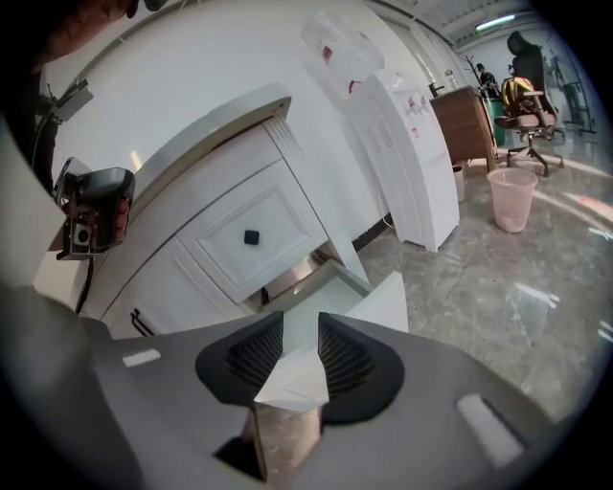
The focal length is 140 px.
depth offset the surface at (431, 196) relative to the surface at (190, 167): 10.3 inches.
pixel of the black knob: (252, 235)
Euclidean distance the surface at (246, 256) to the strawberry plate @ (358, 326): No strawberry plate visible.
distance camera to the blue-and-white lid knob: No blue-and-white lid knob in view.
